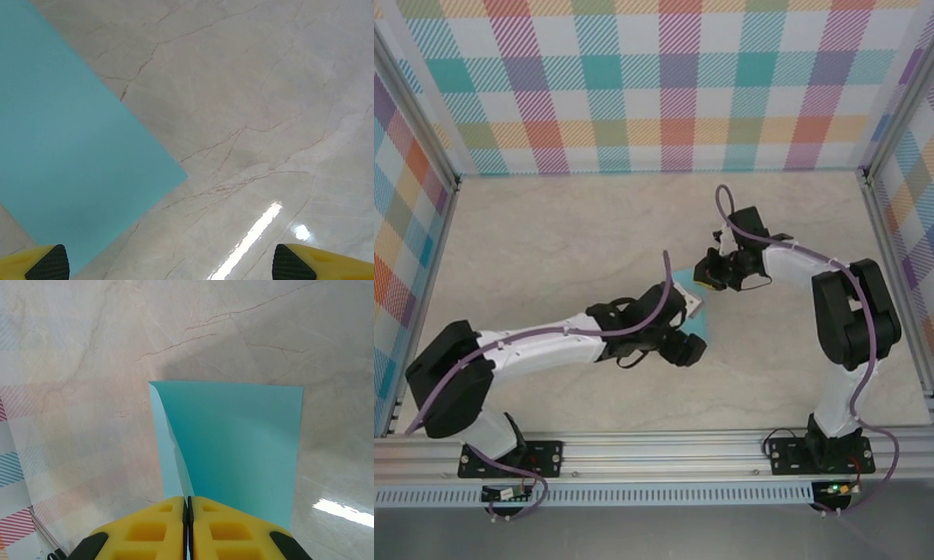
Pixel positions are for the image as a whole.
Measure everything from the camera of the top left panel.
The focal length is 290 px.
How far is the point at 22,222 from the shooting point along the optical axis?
0.523ft

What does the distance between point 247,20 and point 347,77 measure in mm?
95

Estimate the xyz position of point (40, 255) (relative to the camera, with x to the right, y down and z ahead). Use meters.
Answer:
(-0.041, 0.032, 0.076)

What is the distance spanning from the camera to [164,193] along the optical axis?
0.605ft

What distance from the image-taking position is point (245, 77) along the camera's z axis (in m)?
0.219

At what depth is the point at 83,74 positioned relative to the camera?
18.7 centimetres

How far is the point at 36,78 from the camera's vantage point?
0.179 m

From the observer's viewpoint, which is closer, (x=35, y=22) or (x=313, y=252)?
(x=313, y=252)

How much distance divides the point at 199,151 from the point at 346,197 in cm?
11.8

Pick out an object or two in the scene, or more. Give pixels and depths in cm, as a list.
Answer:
- flat paper [48,121]: 17.5 cm

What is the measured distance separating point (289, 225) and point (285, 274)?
126 mm

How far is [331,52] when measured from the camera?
0.244m

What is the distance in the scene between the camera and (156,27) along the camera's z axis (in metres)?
0.209

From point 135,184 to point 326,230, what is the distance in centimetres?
14.0

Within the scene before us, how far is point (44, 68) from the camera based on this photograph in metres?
0.182

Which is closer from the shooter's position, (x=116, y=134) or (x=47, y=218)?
(x=47, y=218)

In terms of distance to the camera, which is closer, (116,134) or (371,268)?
(371,268)

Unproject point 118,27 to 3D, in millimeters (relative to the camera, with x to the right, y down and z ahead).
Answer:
(-48, -79, 201)
